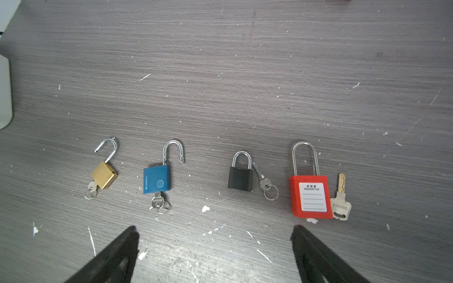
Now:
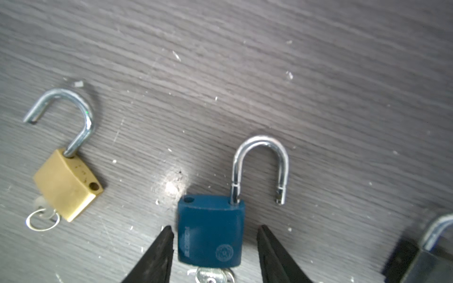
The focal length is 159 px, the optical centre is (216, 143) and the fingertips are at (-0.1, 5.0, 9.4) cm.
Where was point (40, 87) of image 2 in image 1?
[99, 142]
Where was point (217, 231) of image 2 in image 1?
[157, 175]
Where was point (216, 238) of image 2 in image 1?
[156, 177]
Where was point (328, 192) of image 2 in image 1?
[200, 156]
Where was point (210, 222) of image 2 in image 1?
[154, 172]
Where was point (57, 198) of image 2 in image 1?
[99, 179]
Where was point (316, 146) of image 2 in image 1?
[192, 141]
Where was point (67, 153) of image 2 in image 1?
[105, 161]
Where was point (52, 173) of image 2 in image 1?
[99, 170]
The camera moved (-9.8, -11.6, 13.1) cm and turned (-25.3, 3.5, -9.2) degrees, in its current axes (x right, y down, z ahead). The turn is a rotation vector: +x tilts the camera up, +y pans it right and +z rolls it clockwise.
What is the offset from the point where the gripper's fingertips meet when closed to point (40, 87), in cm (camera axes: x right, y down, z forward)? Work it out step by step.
Same point in image 1: (99, 142)
Lens distortion: small, but non-square pixels can throw off triangulation
Estimated depth ~ 9.6 cm
Right of the camera ~ -10.7 cm
Down from the camera ~ -3.2 cm
Offset = (right, down, depth) - fingertips = (-10.7, -3.2, 9.6) - (-0.1, 5.0, 9.4) = (-10.6, -8.2, 0.2) cm
Between the fingers? no
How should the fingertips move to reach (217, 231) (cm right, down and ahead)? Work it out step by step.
Same point in image 1: (157, 175)
Lens distortion: small
Without the rotation = (157, 175) rotated by (25.3, -3.5, 9.2) degrees = (145, 92)
Shift in y = 92 - 231 = -139 px
Pixels from centre = 92 - 143 = -51 px
Depth = (focal length * move down - pixels from centre * move ahead) / shift = (159 * (-11.6) - (-51) * 13.1) / (-139) = (-1844.4 - (-668.1)) / (-139) = -1176.3 / (-139) = 8.5 cm
Right of the camera ~ 0.0 cm
Down from the camera ~ 4.4 cm
Offset = (right, down, depth) - fingertips = (0.0, 4.4, 8.5) - (-0.1, 5.0, 9.4) = (0.1, -0.6, -0.9) cm
Between the fingers? maybe
